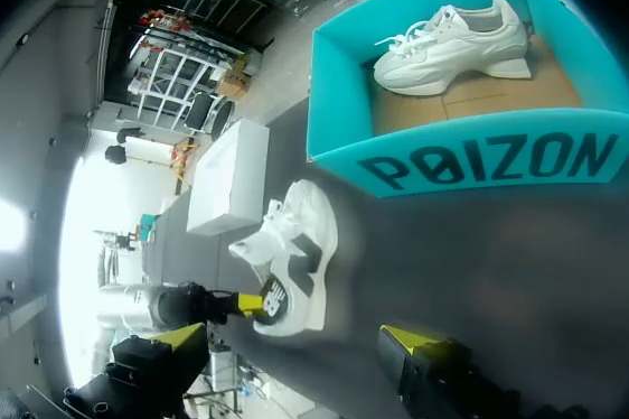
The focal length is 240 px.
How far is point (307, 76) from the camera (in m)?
1.820
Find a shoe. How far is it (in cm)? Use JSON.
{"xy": [289, 252], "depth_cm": 38.5}
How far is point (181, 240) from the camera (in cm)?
125.0
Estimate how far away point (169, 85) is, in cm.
282.4
